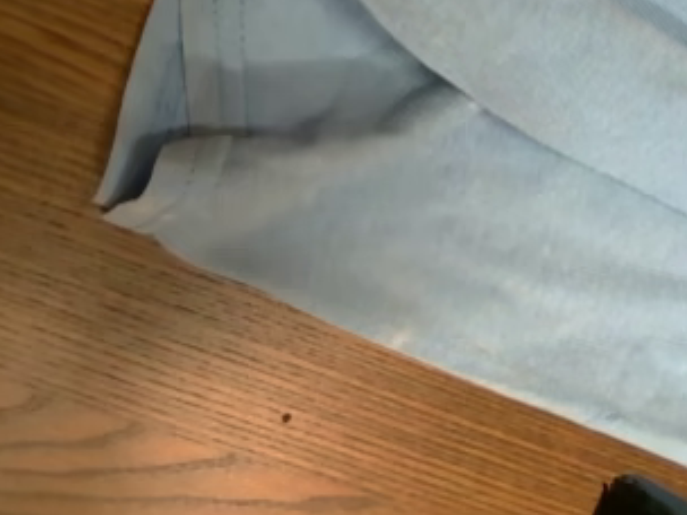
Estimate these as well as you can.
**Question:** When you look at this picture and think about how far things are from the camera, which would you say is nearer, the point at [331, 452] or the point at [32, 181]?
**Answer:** The point at [32, 181].

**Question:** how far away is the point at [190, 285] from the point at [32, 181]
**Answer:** Approx. 5.2 centimeters.

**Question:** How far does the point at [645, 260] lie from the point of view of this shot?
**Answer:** Approx. 21.8 centimeters.

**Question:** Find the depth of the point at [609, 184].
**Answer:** Approx. 20.8 centimeters.

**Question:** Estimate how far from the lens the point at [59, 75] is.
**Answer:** Approx. 18.0 centimeters.

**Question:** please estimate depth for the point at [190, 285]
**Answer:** Approx. 20.7 centimeters.

